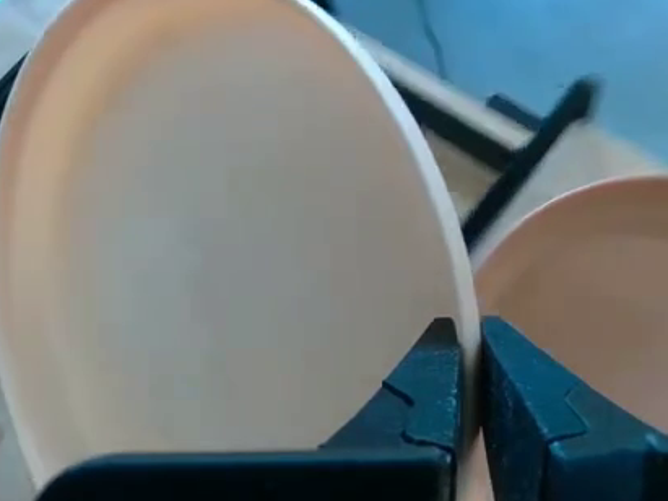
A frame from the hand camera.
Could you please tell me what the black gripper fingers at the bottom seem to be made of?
They look like they are made of hard black plastic.
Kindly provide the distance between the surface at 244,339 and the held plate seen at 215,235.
3.1 cm
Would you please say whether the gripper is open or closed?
The gripper is closed on the rim of a pale orange dish.
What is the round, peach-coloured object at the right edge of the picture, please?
A plate or shallow dish
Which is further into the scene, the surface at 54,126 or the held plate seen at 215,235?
the surface at 54,126
